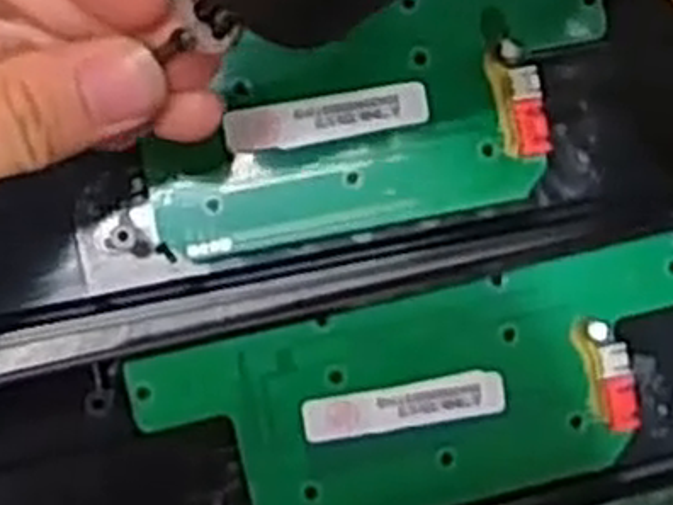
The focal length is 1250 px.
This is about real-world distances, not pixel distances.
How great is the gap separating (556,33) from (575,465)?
0.108m

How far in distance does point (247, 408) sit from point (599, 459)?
8.9 centimetres

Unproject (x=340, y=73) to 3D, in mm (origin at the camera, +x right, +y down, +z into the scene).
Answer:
(1, -43, 305)

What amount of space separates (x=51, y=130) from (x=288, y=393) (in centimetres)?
9.6

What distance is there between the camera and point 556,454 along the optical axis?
0.311 meters

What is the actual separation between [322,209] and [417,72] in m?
0.041

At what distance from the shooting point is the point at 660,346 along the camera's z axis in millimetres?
317

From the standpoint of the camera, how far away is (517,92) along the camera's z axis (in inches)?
11.87

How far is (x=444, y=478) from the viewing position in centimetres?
30.9

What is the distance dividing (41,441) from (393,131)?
11.3 centimetres

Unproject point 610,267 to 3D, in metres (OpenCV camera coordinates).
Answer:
(0.068, 0.004, 0.309)

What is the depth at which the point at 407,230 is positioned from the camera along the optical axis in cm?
30.9

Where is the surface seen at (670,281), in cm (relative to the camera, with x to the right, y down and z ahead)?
(8.4, 0.7, 31.0)

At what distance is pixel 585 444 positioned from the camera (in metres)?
0.310

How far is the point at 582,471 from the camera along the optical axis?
31.2cm

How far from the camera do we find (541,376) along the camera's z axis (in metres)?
0.308

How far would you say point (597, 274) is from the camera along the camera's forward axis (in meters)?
0.308

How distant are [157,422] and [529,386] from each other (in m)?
0.090
